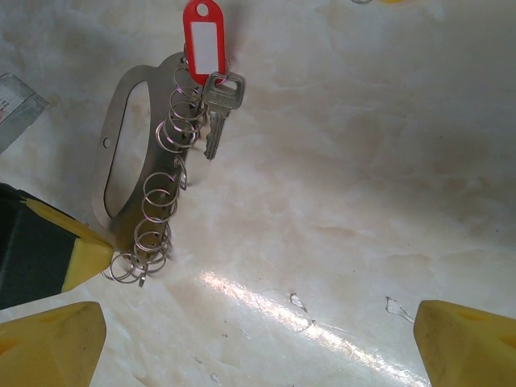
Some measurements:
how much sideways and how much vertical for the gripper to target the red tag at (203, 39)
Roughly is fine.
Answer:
Left 3 cm / up 8 cm.
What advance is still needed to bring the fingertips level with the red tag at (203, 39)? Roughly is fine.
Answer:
13 cm.
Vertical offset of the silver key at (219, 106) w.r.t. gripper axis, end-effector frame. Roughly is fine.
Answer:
Up 4 cm.
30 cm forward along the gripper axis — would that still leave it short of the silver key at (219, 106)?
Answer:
Nope.
